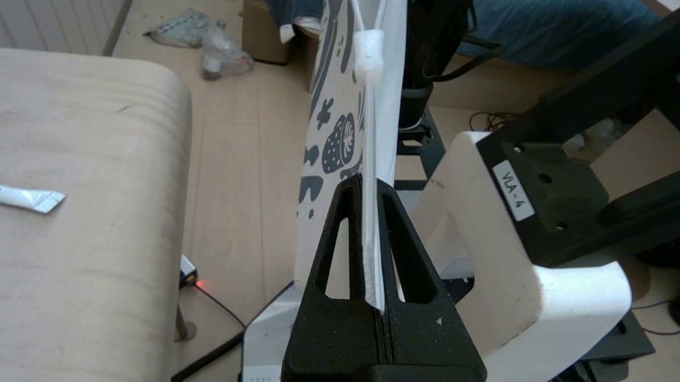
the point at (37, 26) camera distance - 92.3 cm
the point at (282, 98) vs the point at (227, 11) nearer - The point at (282, 98)
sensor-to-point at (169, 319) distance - 23.5 cm
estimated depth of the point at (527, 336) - 20.7 cm
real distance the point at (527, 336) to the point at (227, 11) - 194.1 cm
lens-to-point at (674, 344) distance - 114.3 cm
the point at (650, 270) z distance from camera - 126.7 cm
